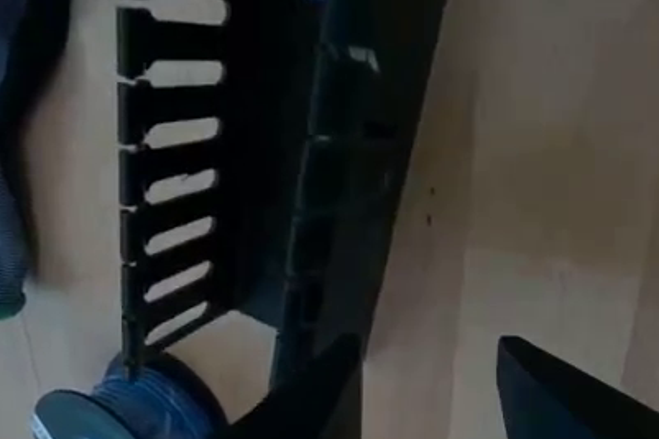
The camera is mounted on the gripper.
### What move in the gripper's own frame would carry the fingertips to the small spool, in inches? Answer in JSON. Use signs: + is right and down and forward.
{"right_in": -4, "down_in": 2, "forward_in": 2}

